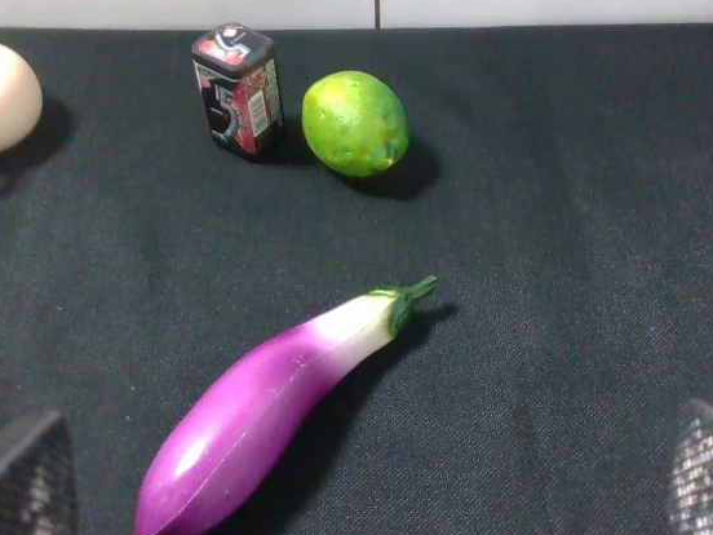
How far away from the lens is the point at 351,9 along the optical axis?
66.7cm

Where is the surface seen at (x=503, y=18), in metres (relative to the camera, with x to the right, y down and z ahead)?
(0.123, -0.210, 0.667)

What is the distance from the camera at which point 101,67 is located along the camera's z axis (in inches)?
24.56

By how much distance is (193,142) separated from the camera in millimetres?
566

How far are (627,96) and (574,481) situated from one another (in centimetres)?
31.6

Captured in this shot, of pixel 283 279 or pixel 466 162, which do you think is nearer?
pixel 283 279

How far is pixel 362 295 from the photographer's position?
44.5cm

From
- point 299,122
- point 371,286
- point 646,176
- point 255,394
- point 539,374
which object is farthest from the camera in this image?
point 299,122

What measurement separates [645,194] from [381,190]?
0.570ft

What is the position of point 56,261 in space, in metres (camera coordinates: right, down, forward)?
(-0.189, -0.004, 0.497)

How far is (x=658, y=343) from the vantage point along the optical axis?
1.475ft

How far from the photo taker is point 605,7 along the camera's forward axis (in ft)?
2.154

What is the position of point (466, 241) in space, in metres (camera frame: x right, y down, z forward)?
(0.070, -0.017, 0.501)

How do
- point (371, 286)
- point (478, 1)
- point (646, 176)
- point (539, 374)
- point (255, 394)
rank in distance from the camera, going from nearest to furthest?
point (255, 394) → point (539, 374) → point (371, 286) → point (646, 176) → point (478, 1)

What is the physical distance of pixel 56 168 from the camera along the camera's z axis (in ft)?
1.808

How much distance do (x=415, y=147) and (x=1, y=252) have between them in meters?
0.283

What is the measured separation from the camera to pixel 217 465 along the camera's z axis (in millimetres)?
360

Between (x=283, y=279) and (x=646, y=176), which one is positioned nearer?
(x=283, y=279)

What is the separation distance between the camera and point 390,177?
540mm

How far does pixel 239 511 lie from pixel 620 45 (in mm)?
465

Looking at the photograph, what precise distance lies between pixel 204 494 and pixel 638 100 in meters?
0.424

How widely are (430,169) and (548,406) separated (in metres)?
0.192

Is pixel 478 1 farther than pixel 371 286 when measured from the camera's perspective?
Yes
